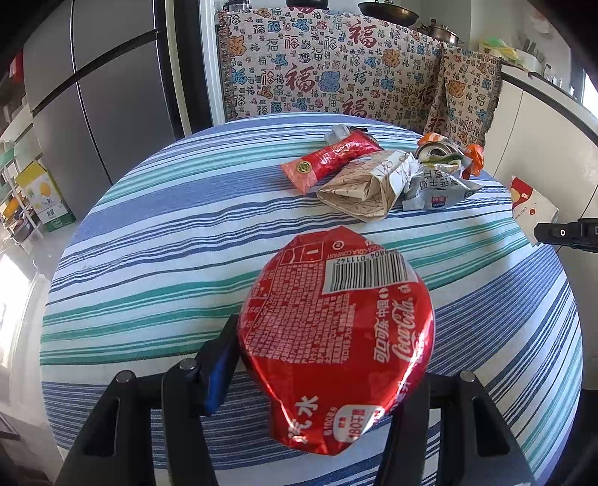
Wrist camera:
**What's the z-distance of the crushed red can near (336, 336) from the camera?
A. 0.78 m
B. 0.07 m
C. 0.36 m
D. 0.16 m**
B

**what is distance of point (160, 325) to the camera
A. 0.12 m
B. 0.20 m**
A

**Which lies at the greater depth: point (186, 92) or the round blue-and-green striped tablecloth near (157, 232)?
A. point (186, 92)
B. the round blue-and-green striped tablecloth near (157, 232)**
A

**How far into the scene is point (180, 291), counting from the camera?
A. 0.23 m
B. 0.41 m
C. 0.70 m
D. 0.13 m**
D

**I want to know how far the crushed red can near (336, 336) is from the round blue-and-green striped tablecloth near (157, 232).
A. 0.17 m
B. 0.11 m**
A

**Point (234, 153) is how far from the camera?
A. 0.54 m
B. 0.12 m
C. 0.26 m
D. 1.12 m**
C

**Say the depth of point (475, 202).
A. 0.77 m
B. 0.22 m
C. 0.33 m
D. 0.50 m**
B

